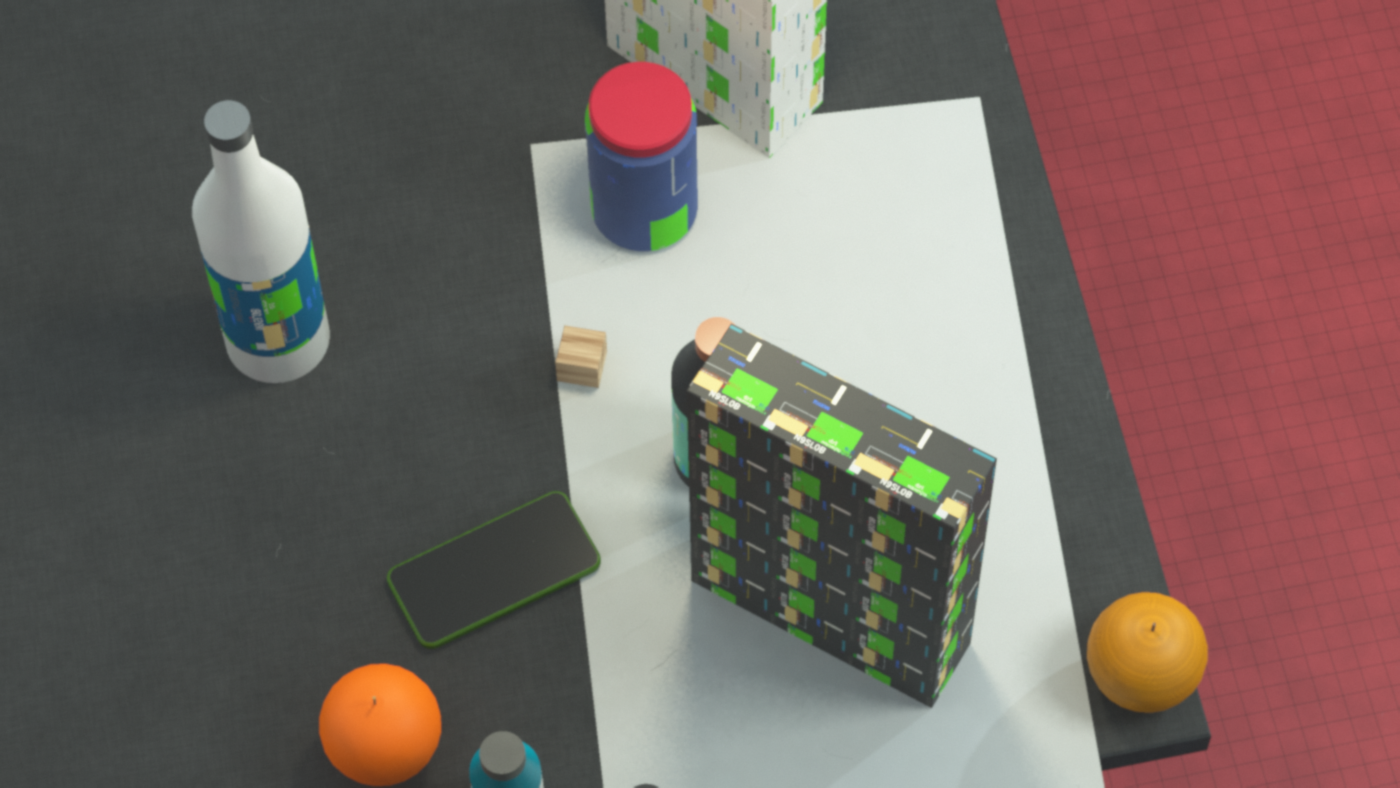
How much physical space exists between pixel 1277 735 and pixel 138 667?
1.243 meters

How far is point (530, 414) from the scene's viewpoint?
8.717 ft

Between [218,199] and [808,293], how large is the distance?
463mm

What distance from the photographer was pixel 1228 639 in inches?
135.28

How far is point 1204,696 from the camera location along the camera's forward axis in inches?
134.25

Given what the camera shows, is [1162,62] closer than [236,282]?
No

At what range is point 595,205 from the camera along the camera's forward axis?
2.693 meters

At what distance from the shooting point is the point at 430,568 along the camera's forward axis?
8.503 feet

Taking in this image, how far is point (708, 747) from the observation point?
2537 mm

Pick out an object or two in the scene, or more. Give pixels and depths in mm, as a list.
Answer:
- cube [581, 356]: 2643 mm
- box [835, 514]: 2368 mm

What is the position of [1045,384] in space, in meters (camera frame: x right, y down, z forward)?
(0.250, -0.007, 2.665)

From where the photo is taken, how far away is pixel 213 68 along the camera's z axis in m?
2.795

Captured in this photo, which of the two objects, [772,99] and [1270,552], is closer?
[772,99]

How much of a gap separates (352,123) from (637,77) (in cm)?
26.9

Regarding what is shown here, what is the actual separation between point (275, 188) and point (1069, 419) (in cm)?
59.7

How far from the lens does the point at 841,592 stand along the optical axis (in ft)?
8.092

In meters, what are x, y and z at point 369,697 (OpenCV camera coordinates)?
(-0.222, 0.204, 2.474)
